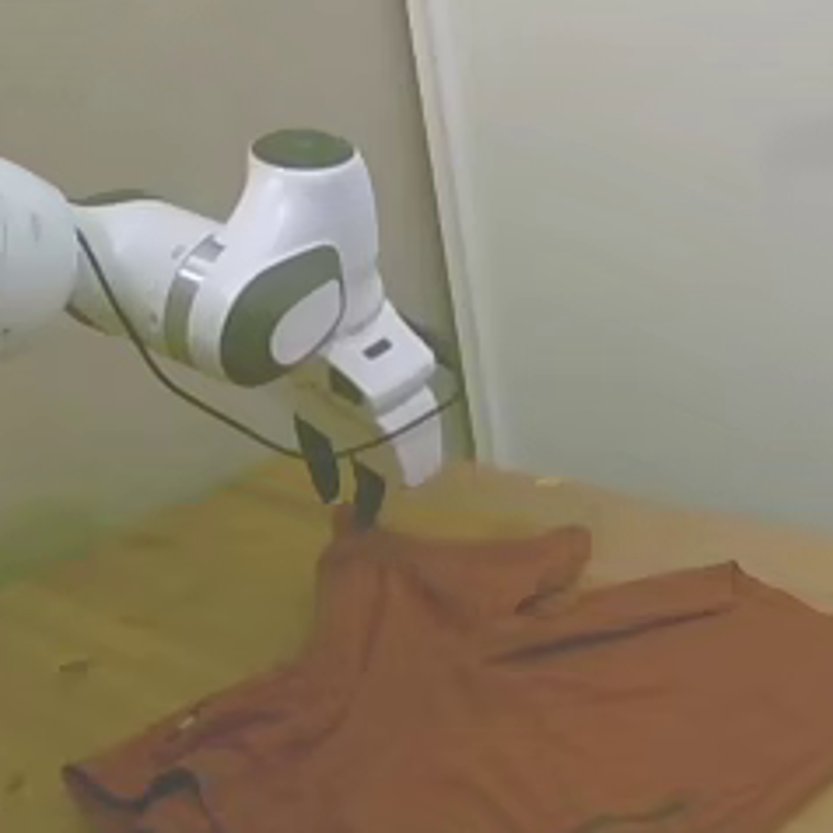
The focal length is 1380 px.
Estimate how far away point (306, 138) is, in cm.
91.3
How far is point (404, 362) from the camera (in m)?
0.962
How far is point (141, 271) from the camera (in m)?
0.867
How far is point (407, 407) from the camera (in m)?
0.968
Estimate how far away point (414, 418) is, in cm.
97.0
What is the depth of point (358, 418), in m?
1.002
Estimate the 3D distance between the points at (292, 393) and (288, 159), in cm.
24.1
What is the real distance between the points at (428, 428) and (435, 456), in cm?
2.7
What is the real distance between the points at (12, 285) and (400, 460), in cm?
38.9
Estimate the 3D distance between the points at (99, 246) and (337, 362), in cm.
17.9
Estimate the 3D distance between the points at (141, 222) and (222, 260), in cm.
7.2
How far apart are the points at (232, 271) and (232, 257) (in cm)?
1.1
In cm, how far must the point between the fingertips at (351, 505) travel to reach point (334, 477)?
2.7
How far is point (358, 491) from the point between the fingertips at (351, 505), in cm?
5.3
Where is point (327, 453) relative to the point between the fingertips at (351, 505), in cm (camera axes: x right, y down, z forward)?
-1.6, -4.6, -2.4
